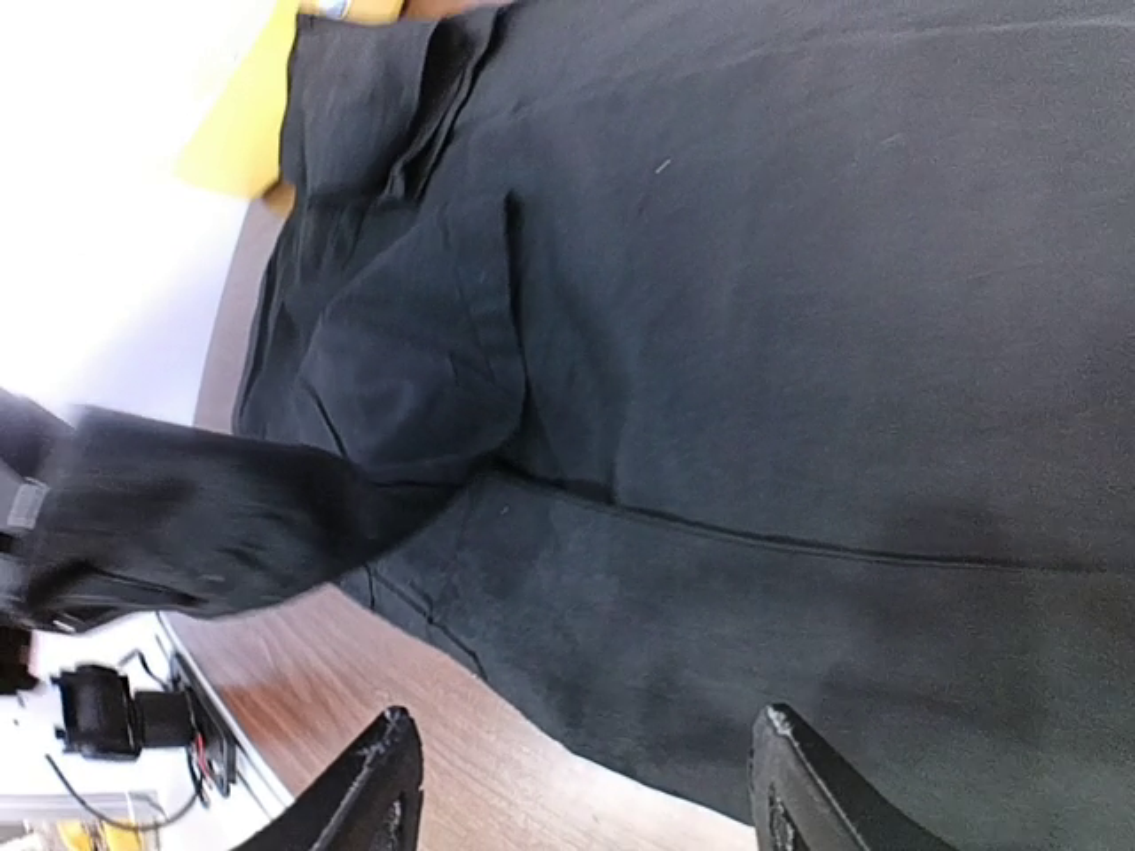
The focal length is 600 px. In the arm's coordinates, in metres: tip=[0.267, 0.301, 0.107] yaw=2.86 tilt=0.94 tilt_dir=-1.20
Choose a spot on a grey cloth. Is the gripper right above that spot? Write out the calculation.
Grey cloth: at (747, 291)
Spot straight below the gripper: (781, 672)
Error right in the image ≈ 0.000 m
Error up in the image ≈ 0.120 m
Image right, in the arm's axes = (cos(yaw), sin(yaw)) = (cos(2.86), sin(2.86)) = (-0.961, 0.278)
Image up, in the arm's axes = (-sin(yaw), cos(yaw)) = (-0.278, -0.961)
Move = error right × image right + error up × image up = 0.000 × (-0.961, 0.278) + 0.120 × (-0.278, -0.961) = (-0.033, -0.115) m
Target = tip + move = (0.267, 0.301) + (-0.033, -0.115) = (0.234, 0.186) m
Length of the move = √((-0.033)² + (-0.115)²) = 0.120 m
Lined up (within 0.02 m)? 0.120 ≥ 0.02, so no
